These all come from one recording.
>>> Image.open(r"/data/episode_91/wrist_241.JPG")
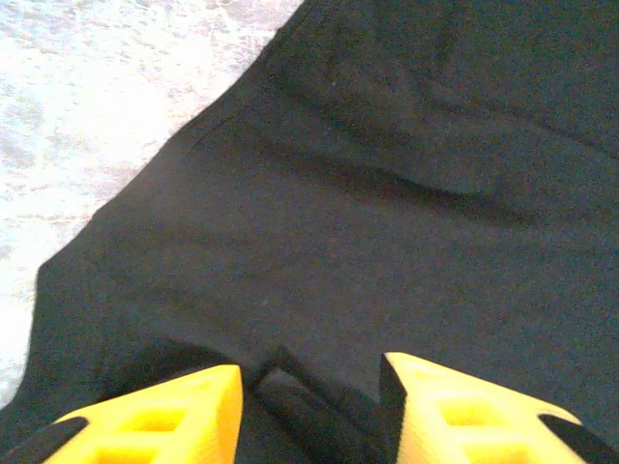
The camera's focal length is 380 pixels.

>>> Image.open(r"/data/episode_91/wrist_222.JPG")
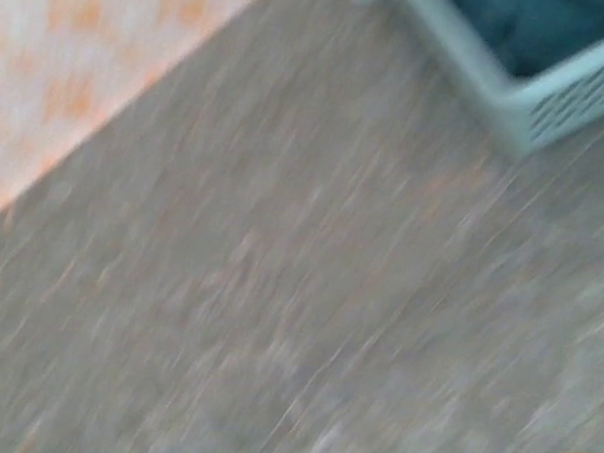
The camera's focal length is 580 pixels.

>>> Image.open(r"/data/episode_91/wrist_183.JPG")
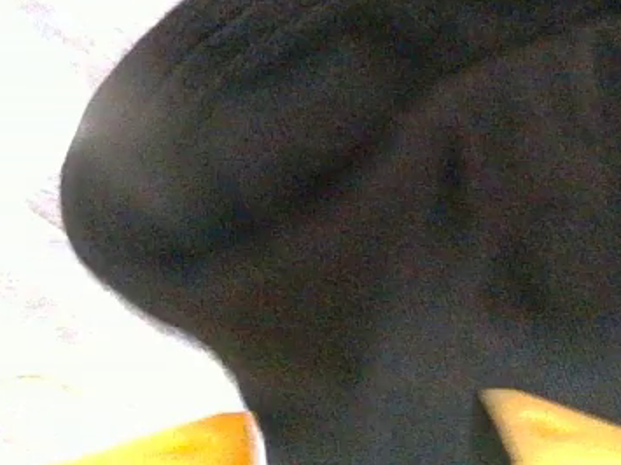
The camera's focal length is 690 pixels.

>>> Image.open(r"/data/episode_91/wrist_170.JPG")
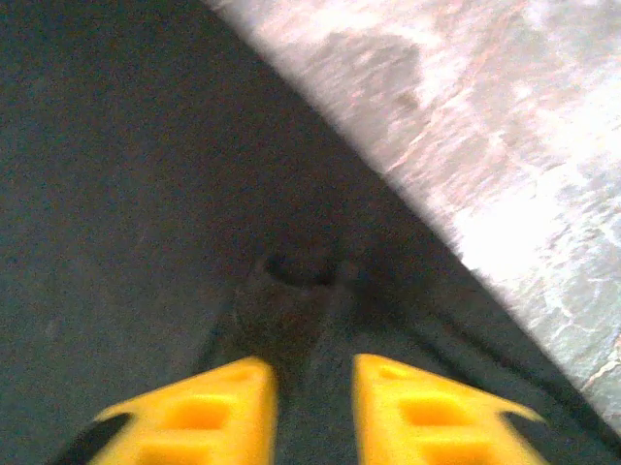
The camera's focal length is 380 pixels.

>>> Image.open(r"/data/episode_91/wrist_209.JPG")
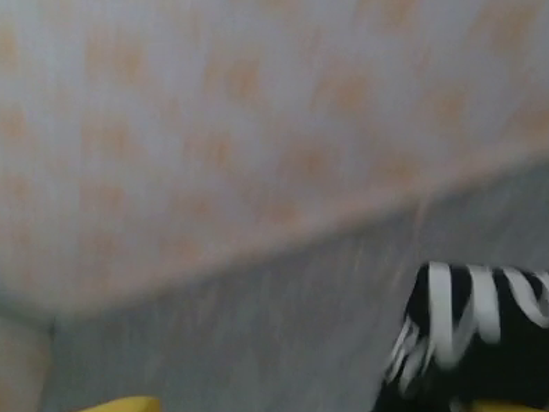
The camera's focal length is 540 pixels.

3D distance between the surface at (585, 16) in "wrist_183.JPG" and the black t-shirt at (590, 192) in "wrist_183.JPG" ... 0.027 metres.
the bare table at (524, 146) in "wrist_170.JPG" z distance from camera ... 0.089 metres.
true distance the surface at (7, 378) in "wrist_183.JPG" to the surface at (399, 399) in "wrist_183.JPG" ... 0.069 metres.
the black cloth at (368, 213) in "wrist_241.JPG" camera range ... 0.164 metres.
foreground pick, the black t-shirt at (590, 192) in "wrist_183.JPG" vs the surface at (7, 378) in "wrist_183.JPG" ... The black t-shirt at (590, 192) in "wrist_183.JPG".
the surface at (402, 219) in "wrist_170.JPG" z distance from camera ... 0.097 metres.
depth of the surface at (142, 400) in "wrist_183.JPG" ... 0.126 metres.
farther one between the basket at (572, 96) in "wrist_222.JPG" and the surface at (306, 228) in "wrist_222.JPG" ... The surface at (306, 228) in "wrist_222.JPG".
